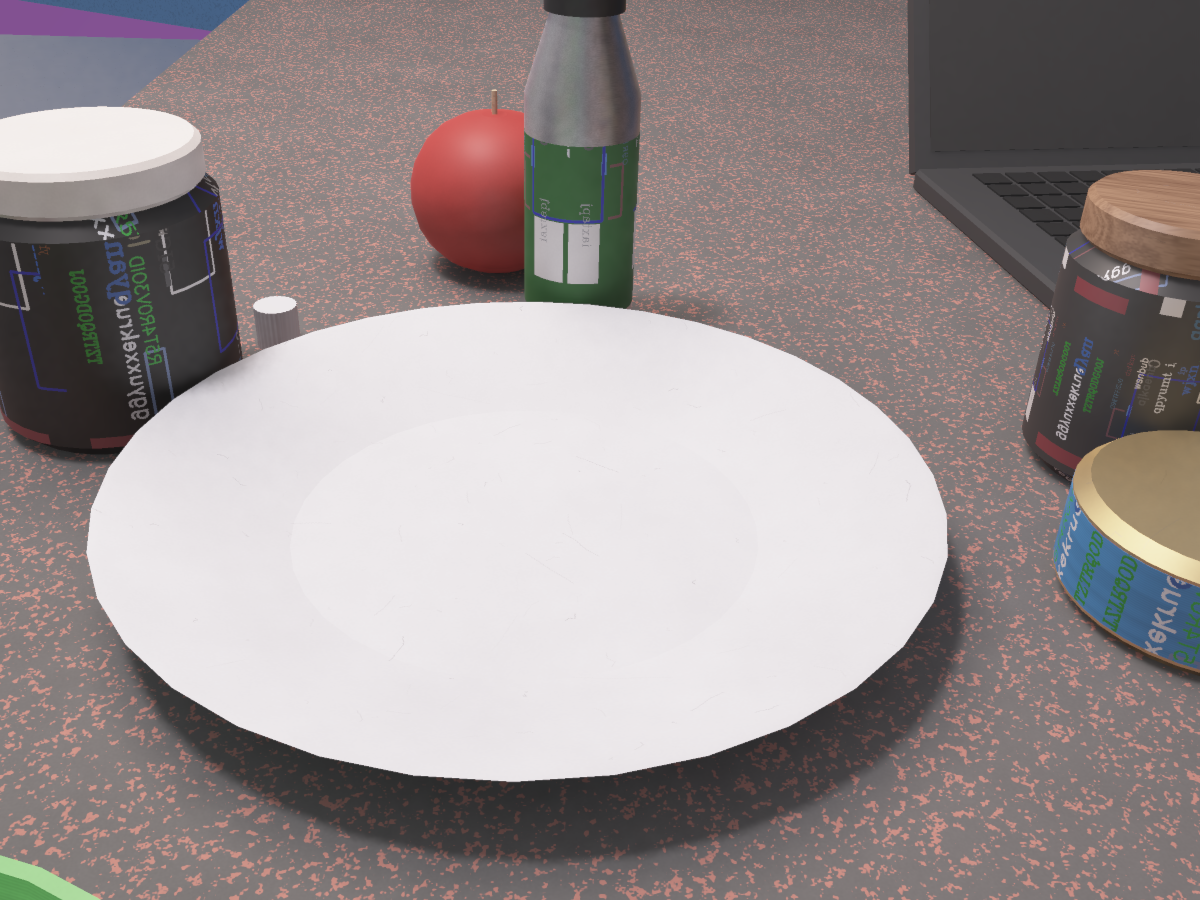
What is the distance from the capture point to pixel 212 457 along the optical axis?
381 mm

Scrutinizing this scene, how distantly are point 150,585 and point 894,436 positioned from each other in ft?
0.752

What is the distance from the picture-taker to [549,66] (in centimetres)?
43.5

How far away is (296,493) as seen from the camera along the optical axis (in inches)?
15.07

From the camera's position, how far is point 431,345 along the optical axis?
1.477 ft

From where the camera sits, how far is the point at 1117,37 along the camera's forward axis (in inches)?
26.49

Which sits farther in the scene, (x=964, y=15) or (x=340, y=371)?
(x=964, y=15)

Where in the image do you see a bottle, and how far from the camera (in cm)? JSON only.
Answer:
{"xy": [581, 158], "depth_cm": 44.3}

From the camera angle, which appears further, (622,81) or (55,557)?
(622,81)

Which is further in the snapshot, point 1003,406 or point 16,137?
point 1003,406

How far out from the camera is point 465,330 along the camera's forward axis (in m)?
0.457

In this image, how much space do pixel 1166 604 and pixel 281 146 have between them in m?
0.557

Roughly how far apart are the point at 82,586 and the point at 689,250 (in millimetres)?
334

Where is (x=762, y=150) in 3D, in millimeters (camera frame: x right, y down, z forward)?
(98, -181, 725)

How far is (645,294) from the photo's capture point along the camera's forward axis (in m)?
0.537

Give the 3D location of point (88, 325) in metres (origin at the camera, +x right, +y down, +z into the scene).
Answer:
(-0.161, -0.039, 0.379)

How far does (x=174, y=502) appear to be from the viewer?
1.171 ft

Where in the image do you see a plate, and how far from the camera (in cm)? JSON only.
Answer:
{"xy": [517, 541], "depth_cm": 36.6}

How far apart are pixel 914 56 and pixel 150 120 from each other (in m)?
0.422
